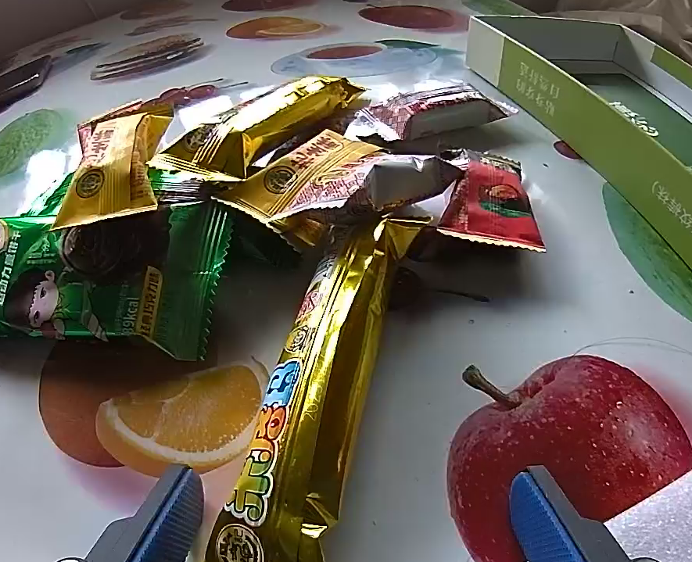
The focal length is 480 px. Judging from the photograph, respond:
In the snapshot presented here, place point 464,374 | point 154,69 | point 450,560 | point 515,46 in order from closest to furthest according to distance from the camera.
point 450,560 < point 464,374 < point 515,46 < point 154,69

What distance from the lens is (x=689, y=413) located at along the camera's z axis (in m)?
0.124

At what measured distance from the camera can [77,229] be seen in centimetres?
15.0

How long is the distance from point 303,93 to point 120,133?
0.274 feet

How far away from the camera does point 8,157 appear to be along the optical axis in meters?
0.244

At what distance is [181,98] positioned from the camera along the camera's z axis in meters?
0.266

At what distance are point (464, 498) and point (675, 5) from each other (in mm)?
768

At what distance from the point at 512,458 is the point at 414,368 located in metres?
0.039

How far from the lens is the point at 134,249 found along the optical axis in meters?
0.146

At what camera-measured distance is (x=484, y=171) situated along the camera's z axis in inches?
6.99

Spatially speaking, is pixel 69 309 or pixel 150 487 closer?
pixel 150 487

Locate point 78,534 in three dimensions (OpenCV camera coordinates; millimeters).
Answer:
(-74, 66, 103)

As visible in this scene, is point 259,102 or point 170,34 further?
point 170,34

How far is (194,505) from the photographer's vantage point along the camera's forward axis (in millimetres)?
102

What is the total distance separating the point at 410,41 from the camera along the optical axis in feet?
1.067

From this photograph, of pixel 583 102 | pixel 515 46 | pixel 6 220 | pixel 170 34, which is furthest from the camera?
pixel 170 34

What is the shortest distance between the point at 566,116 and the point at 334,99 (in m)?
0.117

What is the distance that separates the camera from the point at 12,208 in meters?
0.204

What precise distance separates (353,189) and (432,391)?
6.3cm

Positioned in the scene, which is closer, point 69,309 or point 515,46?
point 69,309

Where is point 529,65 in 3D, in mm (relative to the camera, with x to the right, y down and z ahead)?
(97, -120, 230)

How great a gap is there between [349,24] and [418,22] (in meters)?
0.058

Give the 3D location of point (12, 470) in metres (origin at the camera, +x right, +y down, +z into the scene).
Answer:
(-0.104, 0.054, 0.114)
